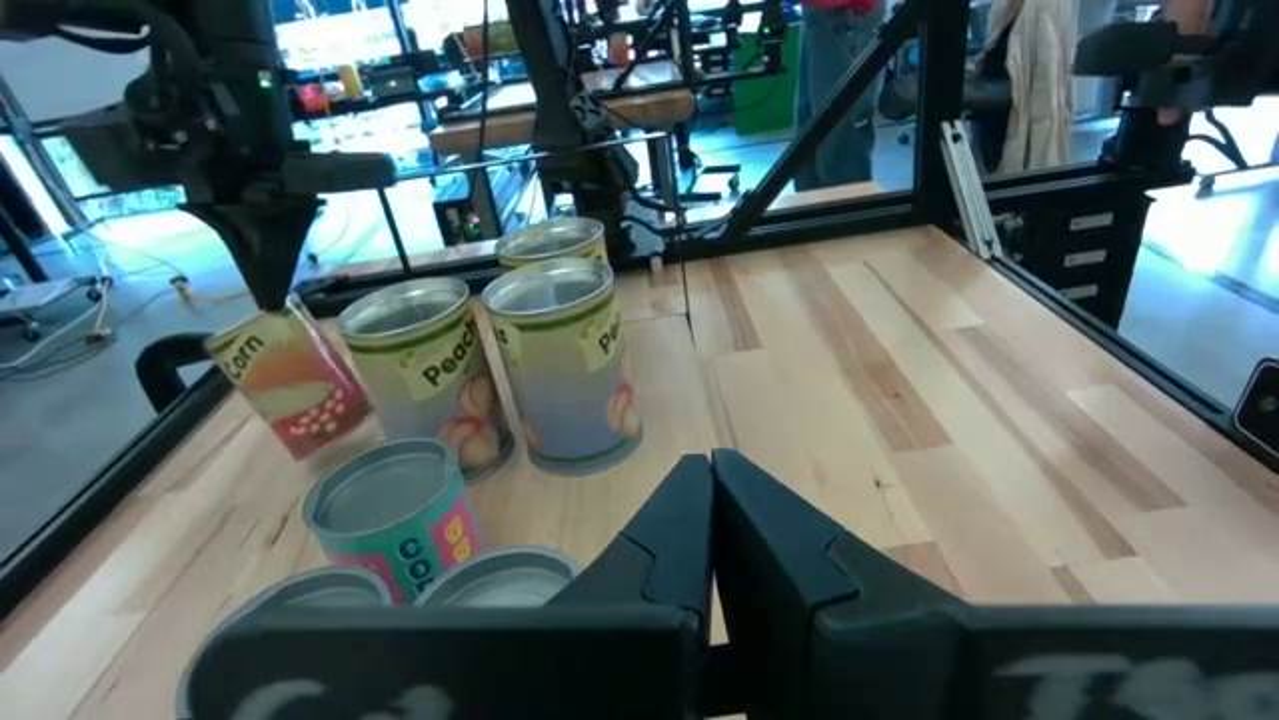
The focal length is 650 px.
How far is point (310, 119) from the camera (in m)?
3.442
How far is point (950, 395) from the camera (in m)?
0.440
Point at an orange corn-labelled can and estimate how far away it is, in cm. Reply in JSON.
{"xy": [290, 373], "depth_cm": 42.8}
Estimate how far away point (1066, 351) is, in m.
0.465
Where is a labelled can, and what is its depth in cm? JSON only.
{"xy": [548, 301], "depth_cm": 32.4}
